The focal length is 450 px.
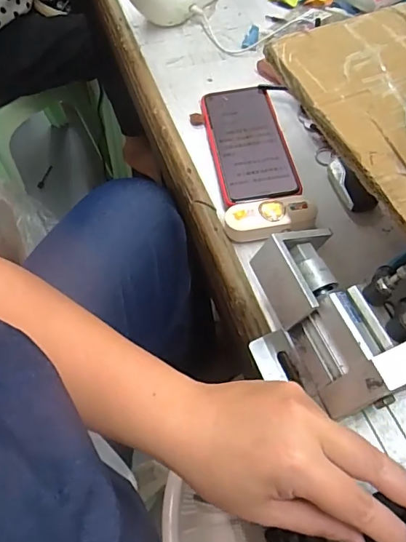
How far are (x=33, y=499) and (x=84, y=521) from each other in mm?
31

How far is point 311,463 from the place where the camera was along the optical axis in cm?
24.5

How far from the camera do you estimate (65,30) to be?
0.780 meters

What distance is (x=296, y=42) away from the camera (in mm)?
347

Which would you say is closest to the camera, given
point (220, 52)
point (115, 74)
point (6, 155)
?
point (220, 52)

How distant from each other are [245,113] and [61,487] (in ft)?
1.293

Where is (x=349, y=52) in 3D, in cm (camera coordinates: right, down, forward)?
(11.8, -17.6, 34.5)

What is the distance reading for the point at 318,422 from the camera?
257 mm

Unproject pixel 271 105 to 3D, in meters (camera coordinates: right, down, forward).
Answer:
(0.078, -0.189, 0.492)

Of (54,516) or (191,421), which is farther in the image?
(191,421)

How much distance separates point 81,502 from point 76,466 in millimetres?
16

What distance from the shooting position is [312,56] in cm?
34.2

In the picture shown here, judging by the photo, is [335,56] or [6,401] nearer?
[6,401]

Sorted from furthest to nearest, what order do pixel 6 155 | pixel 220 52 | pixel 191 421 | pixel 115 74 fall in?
pixel 6 155 > pixel 115 74 > pixel 220 52 > pixel 191 421

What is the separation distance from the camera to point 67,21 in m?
0.780

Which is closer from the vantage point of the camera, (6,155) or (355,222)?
(355,222)

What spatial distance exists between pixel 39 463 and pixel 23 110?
2.926 feet

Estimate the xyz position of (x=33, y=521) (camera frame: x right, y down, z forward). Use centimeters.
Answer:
(-7.5, 11.0, 20.9)

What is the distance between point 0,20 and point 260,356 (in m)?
0.782

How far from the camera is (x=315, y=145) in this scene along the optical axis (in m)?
0.474

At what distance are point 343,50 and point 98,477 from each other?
34.5cm

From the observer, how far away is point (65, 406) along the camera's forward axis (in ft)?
0.854

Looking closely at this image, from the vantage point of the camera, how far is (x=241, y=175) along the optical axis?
442 millimetres
